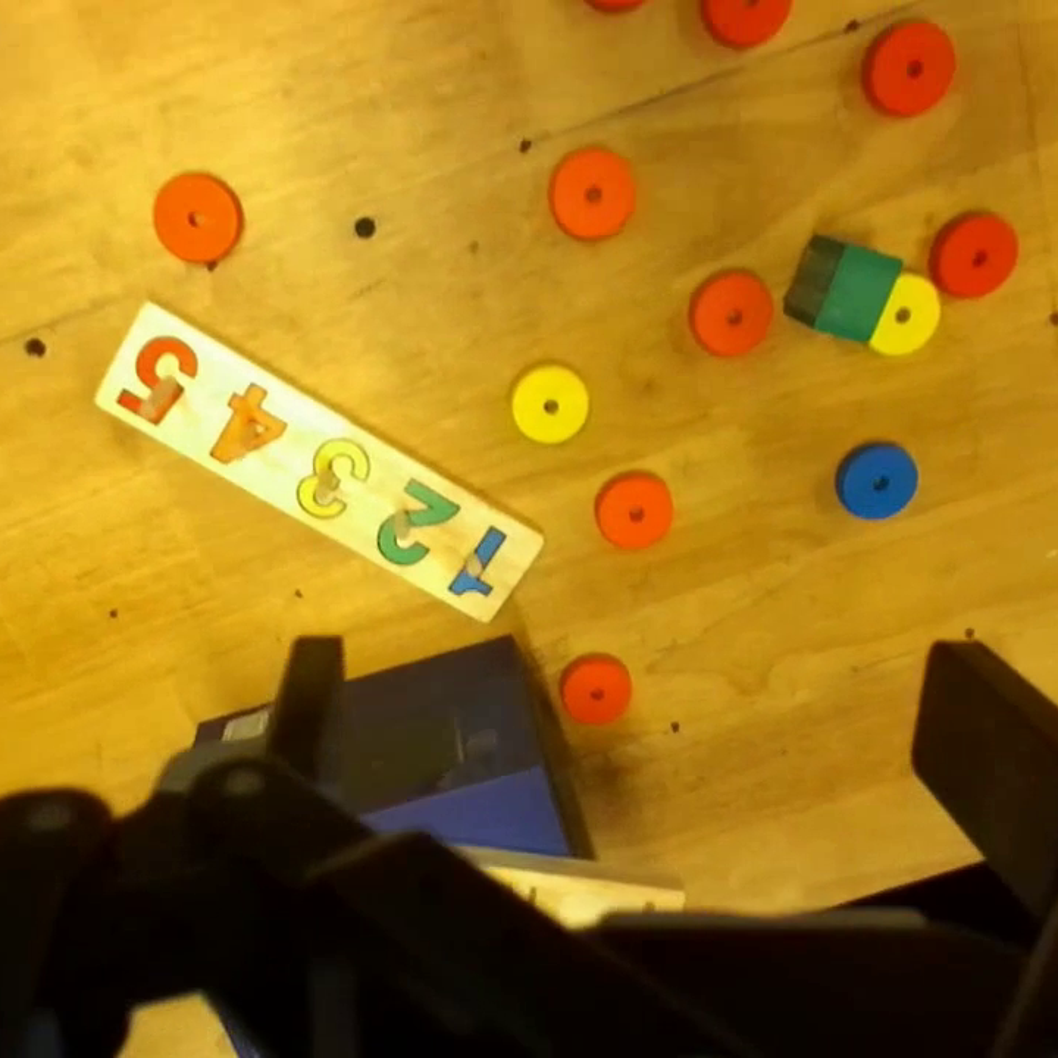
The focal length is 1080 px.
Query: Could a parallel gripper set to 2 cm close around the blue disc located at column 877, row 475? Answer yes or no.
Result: no
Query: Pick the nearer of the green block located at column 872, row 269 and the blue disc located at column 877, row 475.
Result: The nearer one is the green block.
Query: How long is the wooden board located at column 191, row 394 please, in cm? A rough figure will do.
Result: I'd say 22 cm.
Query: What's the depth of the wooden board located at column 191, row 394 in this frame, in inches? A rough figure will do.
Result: Close to 19 in.
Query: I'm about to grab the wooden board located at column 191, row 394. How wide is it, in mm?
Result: 53 mm wide.
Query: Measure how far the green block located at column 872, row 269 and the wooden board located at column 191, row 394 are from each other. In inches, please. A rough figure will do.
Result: About 12 in.
